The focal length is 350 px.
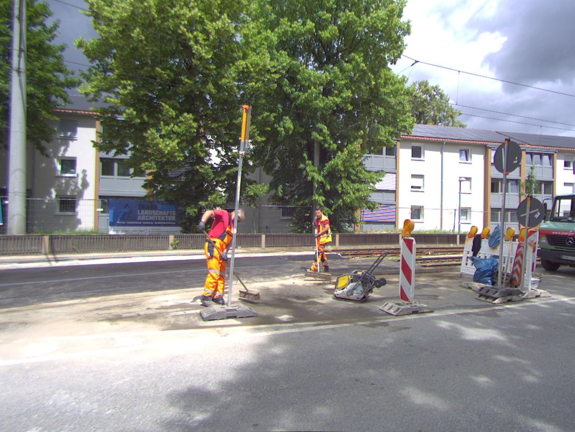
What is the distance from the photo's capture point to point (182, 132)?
15.6 m

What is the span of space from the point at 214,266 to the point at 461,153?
114 feet

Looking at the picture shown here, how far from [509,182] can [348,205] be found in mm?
20317

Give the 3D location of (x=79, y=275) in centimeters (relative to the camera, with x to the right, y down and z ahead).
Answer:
(-440, 122, 778)

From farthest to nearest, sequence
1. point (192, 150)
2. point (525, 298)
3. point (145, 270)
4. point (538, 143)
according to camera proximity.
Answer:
point (538, 143), point (192, 150), point (145, 270), point (525, 298)

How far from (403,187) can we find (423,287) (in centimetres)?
2420

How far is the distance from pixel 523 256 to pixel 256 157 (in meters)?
17.4

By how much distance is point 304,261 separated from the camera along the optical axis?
11.0 meters

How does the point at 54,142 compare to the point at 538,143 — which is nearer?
the point at 54,142

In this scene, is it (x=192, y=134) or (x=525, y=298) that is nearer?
(x=525, y=298)

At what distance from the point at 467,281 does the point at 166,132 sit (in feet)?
43.0

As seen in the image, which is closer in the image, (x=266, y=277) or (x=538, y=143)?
(x=266, y=277)

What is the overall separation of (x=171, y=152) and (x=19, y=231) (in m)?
5.91

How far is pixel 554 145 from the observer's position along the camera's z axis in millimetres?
32404

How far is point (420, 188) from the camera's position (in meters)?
30.4

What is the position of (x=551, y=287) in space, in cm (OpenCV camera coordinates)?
(587, 152, 755)

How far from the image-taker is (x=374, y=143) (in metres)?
20.9

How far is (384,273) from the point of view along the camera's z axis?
9.14m

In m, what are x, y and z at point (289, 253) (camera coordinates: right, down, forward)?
(0.10, 1.37, 13.29)

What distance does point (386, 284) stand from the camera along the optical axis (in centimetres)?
765

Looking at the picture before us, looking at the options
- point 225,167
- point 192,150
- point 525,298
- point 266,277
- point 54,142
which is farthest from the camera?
point 54,142

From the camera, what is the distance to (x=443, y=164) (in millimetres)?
30734

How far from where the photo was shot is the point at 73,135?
85.8ft
